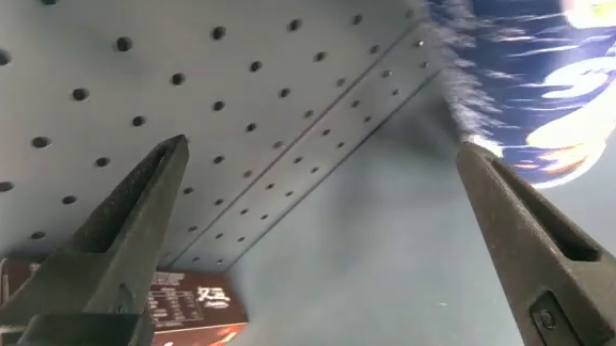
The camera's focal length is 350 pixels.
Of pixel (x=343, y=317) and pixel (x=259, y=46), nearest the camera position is pixel (x=259, y=46).
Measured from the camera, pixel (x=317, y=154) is 231 mm away.
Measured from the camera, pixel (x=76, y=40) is 110 mm away.
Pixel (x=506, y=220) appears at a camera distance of 97 mm.
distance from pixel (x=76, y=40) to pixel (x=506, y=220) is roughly 143 mm
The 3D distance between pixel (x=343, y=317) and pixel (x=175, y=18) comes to 191 mm.
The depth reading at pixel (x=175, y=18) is 123 mm.
